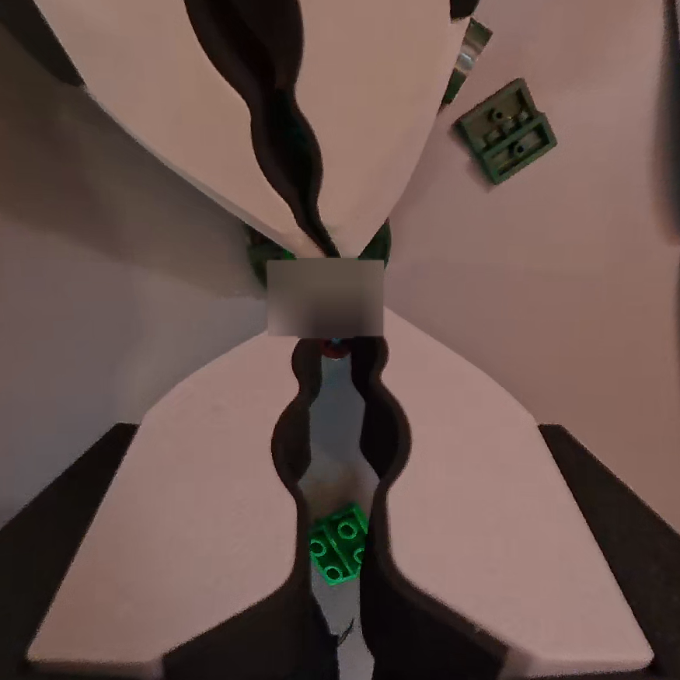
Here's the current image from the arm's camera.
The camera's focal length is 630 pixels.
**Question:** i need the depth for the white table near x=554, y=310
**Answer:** approximately 14.9 cm

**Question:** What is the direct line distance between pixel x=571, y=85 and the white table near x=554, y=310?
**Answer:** approximately 5.0 cm

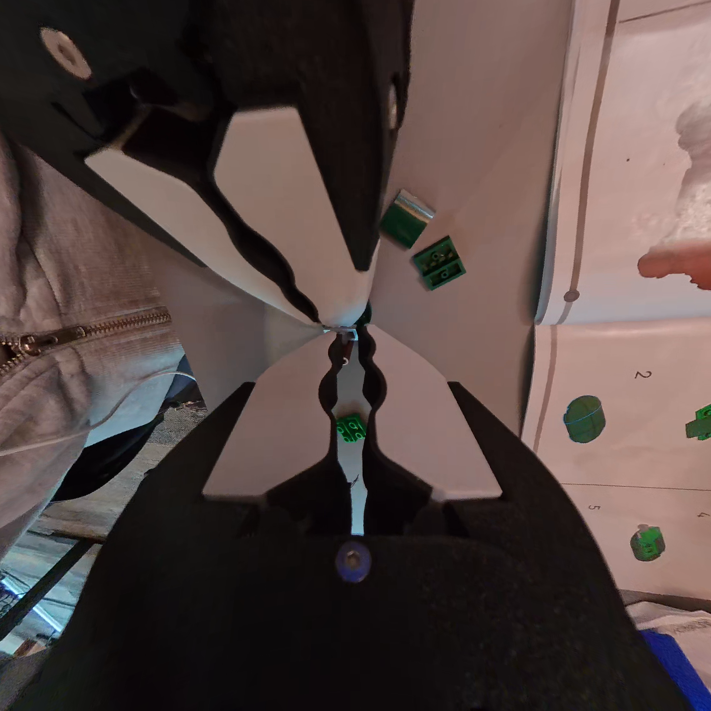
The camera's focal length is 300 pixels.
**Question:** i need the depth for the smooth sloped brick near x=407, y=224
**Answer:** approximately 11.9 cm

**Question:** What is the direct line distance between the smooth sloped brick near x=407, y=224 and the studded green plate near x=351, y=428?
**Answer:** approximately 11.4 cm

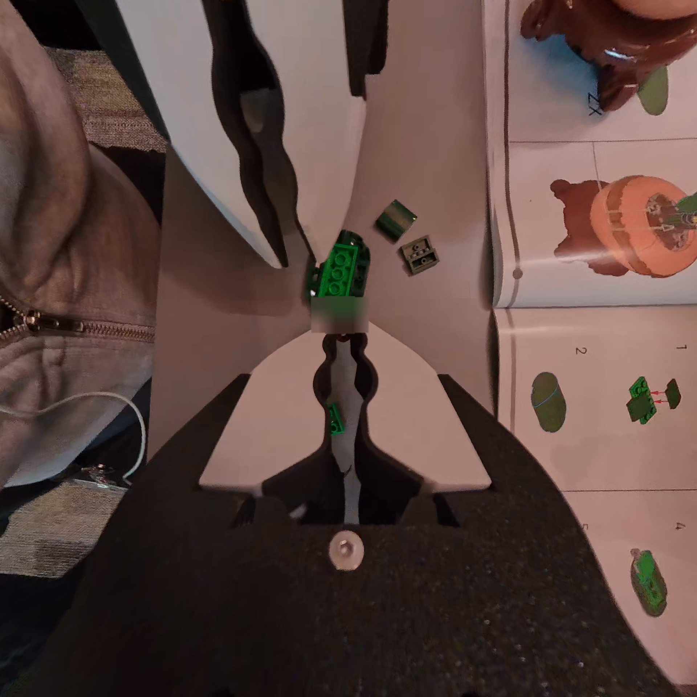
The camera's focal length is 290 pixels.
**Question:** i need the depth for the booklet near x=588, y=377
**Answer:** approximately 15.5 cm

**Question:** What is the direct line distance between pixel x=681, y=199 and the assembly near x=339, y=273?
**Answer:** approximately 18.0 cm

